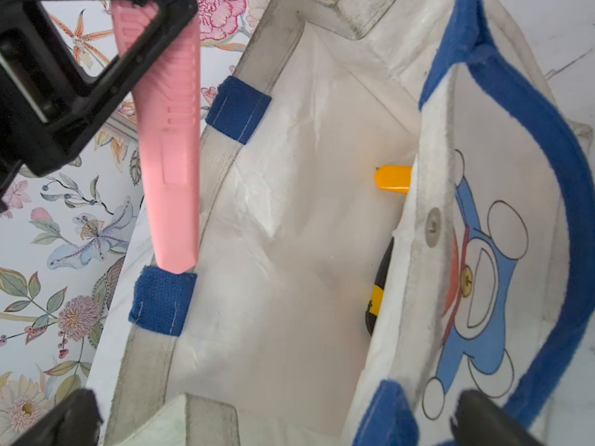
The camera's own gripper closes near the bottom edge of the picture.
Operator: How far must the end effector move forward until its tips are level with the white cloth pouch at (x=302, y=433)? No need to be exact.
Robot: 3 in
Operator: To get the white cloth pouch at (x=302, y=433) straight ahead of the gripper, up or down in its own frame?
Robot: Down
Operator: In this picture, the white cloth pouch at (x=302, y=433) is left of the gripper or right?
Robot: Right
